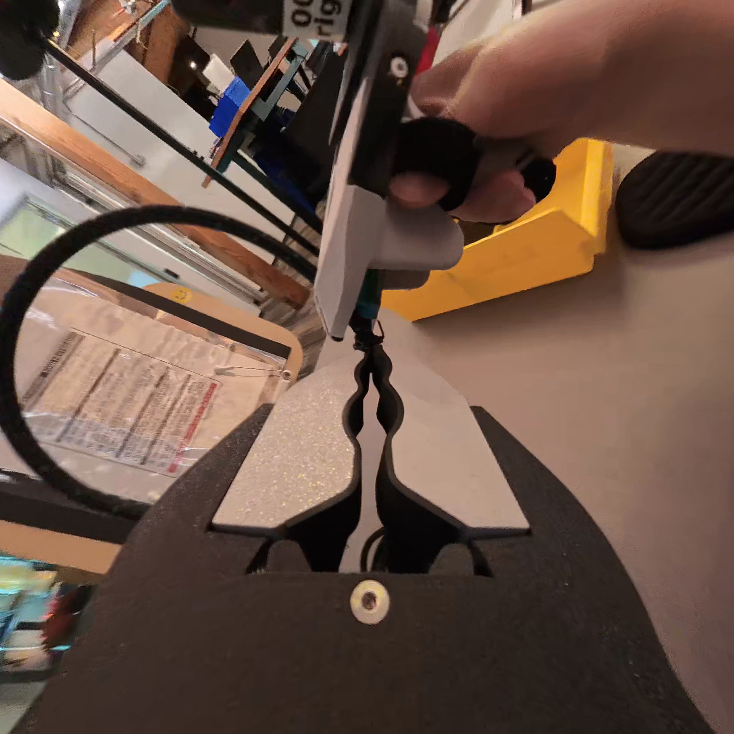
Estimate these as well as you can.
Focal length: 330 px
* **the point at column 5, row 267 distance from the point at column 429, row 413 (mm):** 610
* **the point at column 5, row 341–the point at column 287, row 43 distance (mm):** 3103
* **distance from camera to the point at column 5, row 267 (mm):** 438
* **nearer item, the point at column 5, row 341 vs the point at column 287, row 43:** point at column 5, row 341
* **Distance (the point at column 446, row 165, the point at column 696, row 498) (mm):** 261
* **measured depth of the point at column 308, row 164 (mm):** 2846
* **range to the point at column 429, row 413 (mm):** 92
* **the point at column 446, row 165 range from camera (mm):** 125
